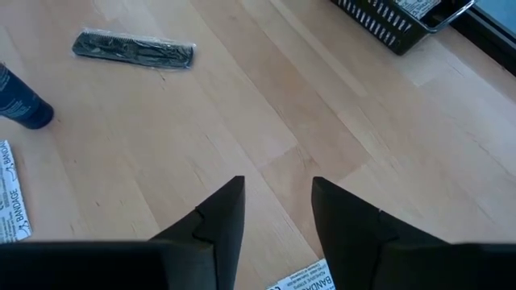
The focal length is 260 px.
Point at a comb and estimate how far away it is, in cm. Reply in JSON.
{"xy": [164, 53], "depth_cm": 27.6}
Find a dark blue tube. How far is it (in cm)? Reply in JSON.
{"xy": [24, 107], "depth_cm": 21.8}
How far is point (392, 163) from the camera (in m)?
0.237
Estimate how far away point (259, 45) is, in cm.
28.5
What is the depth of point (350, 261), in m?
0.074
